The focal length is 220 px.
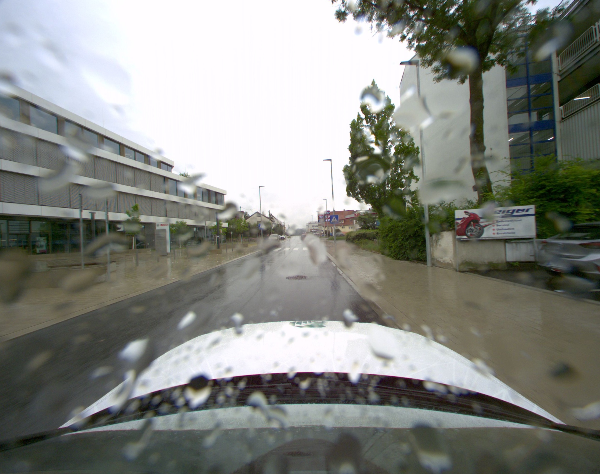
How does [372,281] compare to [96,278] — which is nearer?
[372,281]

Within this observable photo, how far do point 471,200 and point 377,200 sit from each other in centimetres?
898

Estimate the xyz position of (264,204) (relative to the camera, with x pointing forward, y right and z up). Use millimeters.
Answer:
(29378, -5183, 3996)

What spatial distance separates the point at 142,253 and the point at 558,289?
3203 centimetres

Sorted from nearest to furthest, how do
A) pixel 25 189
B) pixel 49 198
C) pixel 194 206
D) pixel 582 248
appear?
1. pixel 582 248
2. pixel 25 189
3. pixel 49 198
4. pixel 194 206

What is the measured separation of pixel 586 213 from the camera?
7304mm

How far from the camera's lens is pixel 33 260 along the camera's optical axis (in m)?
22.2

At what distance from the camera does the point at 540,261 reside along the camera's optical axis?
5.68m

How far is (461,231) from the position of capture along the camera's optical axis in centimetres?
749

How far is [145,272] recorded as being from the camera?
10.2 meters

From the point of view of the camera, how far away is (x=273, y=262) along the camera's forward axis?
29512mm

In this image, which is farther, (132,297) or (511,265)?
(511,265)

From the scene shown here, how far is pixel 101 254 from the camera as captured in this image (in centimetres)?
2466

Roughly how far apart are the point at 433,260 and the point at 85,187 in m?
39.5

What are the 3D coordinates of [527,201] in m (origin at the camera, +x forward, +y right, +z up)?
(7.78, 7.73, 1.17)

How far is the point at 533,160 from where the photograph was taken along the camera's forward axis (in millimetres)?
7843

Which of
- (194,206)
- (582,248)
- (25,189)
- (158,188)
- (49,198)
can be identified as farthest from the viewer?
(194,206)

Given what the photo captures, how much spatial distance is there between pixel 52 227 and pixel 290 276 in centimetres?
4339

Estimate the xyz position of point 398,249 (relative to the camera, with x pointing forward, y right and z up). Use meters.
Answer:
(11.22, 4.71, -0.70)

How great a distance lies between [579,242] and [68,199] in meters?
41.2

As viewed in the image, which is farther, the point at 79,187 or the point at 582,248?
the point at 79,187

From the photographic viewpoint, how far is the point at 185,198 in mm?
44932

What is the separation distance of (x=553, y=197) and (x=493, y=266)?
355 cm
